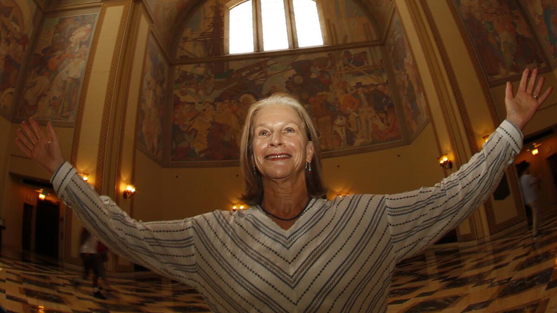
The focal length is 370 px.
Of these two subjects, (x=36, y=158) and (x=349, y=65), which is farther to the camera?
(x=349, y=65)

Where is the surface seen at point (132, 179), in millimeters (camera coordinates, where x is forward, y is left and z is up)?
(11422, 4549, -723)

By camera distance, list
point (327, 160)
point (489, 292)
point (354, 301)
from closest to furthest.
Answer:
1. point (354, 301)
2. point (489, 292)
3. point (327, 160)

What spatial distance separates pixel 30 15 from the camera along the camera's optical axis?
11.8 m

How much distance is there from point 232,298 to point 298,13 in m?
17.8

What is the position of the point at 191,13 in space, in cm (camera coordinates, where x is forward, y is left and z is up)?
(1700, 406, 665)

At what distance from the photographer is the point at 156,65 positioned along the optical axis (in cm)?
1468

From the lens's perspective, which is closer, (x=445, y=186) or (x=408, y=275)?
(x=445, y=186)

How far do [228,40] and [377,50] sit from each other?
6.75 meters

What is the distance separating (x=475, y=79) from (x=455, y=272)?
24.4 feet

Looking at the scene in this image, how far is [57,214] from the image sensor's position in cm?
1115

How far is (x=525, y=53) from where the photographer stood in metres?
10.7

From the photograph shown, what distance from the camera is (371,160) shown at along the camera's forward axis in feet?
47.4

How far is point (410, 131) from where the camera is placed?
557 inches

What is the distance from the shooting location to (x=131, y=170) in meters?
11.5

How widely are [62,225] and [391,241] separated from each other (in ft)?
38.2

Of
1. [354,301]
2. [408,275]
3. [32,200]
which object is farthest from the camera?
[32,200]

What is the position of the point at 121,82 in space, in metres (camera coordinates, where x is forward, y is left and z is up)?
(11.50, 4.93, 2.32)

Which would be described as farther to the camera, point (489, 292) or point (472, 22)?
point (472, 22)

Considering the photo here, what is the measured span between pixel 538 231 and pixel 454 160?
4633 millimetres

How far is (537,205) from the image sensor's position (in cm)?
600

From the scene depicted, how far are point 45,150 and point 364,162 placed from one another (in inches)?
551

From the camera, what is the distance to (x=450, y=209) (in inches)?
43.0
